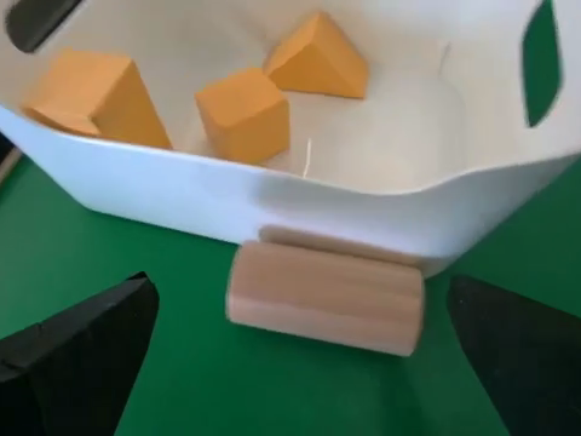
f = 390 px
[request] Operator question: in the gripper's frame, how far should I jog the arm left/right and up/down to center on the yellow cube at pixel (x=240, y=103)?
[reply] 2.2 cm to the left and 4.6 cm up.
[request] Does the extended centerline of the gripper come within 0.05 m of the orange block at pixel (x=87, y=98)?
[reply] No.
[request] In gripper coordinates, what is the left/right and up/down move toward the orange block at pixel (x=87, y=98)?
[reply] 6.7 cm to the left and 5.0 cm up.
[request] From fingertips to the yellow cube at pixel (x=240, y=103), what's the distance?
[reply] Around 8.4 cm.
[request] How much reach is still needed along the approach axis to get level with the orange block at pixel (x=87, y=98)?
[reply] Around 3.1 cm.
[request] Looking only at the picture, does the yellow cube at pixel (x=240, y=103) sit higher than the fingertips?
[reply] Yes.
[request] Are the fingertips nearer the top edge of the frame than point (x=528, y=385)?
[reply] Yes.
